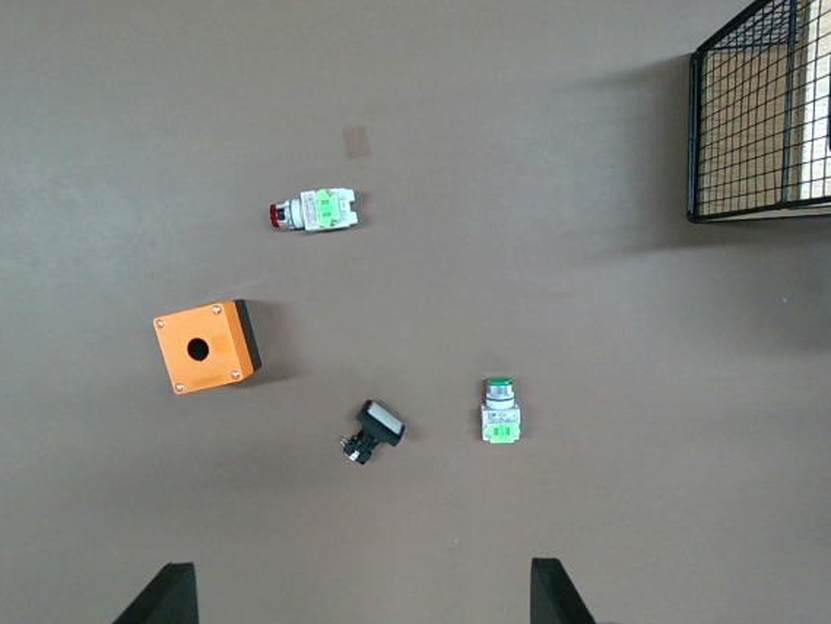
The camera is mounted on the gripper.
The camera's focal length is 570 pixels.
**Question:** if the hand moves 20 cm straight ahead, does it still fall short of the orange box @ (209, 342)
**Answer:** yes

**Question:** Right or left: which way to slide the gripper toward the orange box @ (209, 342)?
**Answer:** left

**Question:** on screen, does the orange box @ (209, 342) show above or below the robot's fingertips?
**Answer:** above

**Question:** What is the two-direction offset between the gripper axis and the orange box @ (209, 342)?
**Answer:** left by 17.2 cm and up by 4.3 cm

